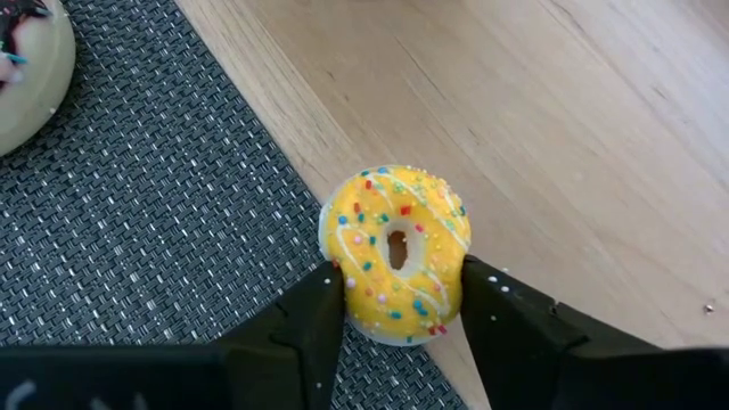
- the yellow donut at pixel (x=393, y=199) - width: 3.7 centimeters
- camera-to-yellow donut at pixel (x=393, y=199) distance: 9.7 centimeters
